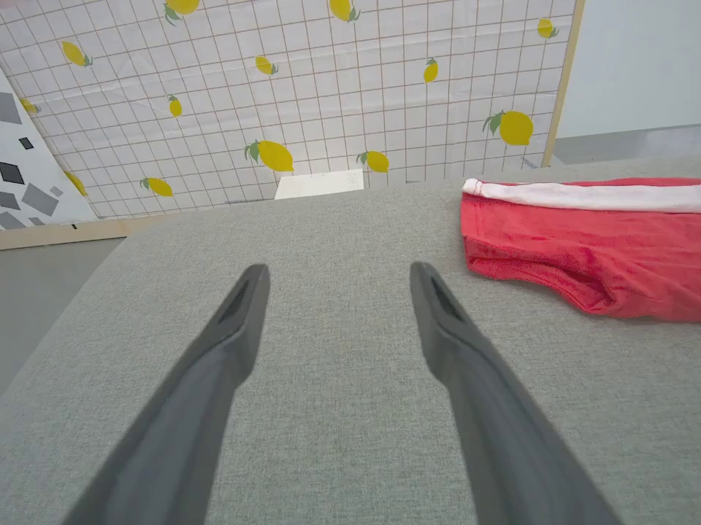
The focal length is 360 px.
What's farther from the viewpoint: the lemon-print panel @ (299, 94) or the garment @ (626, 247)?

the lemon-print panel

Does the point at (101, 257) appear closer to the camera than the point at (195, 394) in this picture? Answer yes or no.

no

how much farther is the point at (14, 417) compared to the point at (216, 397)
(in inches)

around 7.0 inches

Is the camera more than 60 inches away from the point at (672, 152)? Answer yes or no.

no

What's the depth to the point at (409, 96), in inches?

around 32.0 inches

So how far is the garment @ (626, 247) from the lemon-print panel @ (299, 94), in inches?

around 28.6 inches

Compute the norm of the vector from the point at (409, 96) to the point at (195, 394). (in inches)

around 34.1 inches

In this picture, how far from the camera is the point at (142, 340), in inches?

around 11.1 inches

